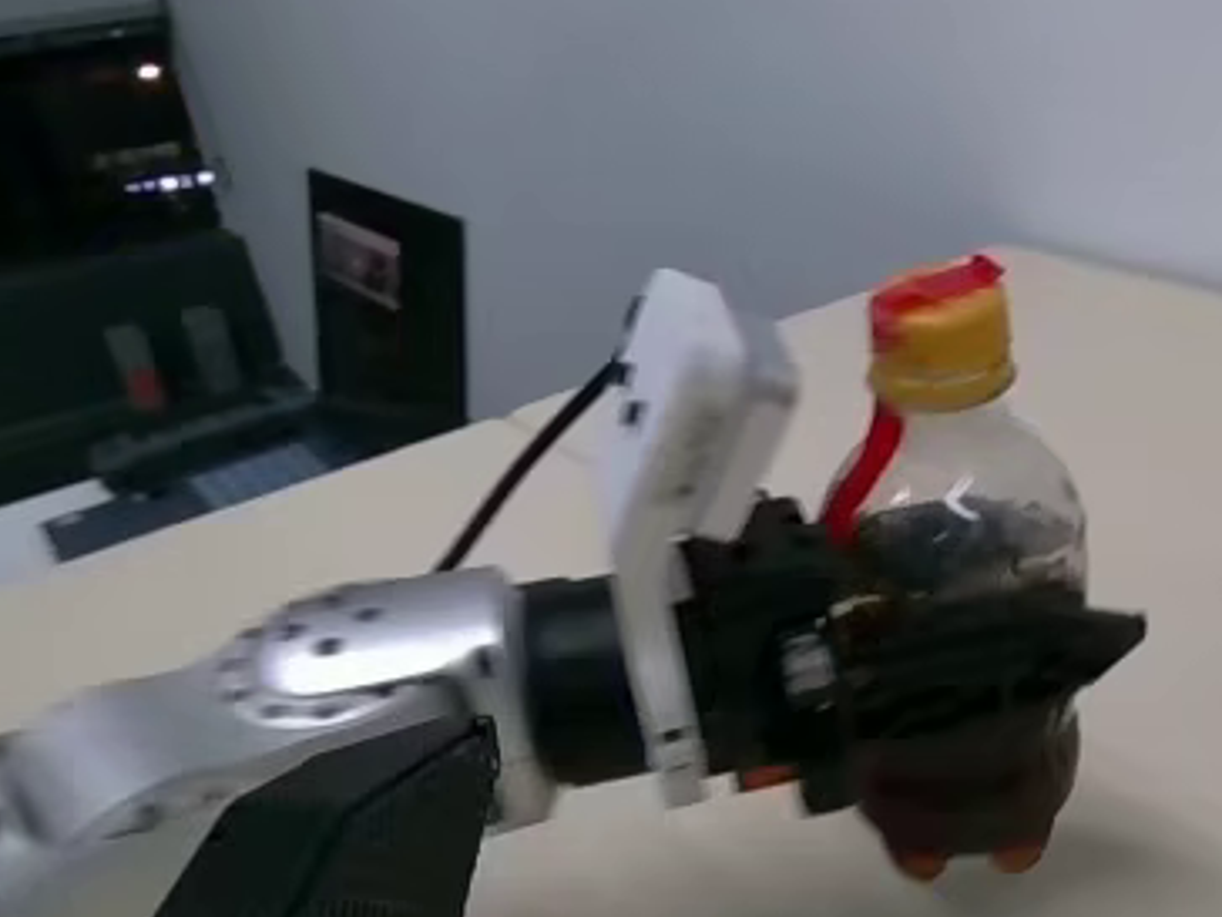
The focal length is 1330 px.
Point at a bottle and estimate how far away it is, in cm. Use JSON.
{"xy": [948, 505], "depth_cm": 28.5}
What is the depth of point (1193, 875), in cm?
36.1
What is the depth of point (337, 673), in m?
0.268
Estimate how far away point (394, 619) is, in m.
0.279
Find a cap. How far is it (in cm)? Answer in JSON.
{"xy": [941, 320], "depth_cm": 26.2}
